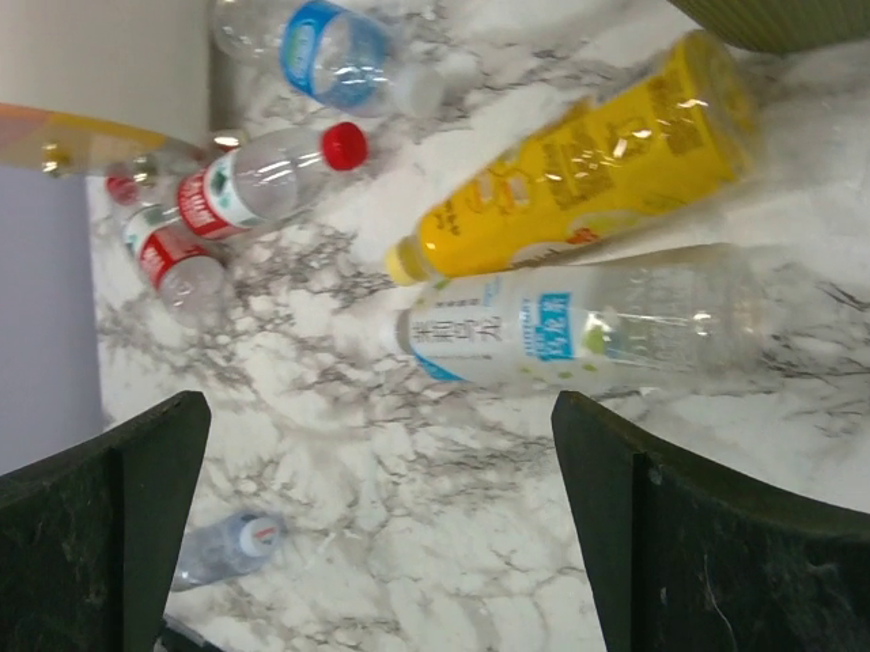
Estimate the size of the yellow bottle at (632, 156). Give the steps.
Real span ≈ 17.8 cm
Edges: (438, 277), (744, 87)
Span in pixels = √((744 − 438)² + (277 − 87)²) = 360 px
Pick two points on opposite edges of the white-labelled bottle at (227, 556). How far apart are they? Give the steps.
Real span ≈ 5.0 cm
Edges: (218, 521), (233, 576)
Span in pixels = √((233 − 218)² + (576 − 521)²) = 57 px
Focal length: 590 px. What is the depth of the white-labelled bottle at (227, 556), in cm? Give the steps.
Distance = focal length × real span ÷ span in pixels = 590 × 5.0 ÷ 57 = 51.8 cm
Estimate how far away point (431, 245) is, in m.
0.345
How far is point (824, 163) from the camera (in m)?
0.258
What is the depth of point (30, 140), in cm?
43.9
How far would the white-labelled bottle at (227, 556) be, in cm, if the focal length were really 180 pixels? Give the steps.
Distance = focal length × real span ÷ span in pixels = 180 × 5.0 ÷ 57 = 15.8 cm
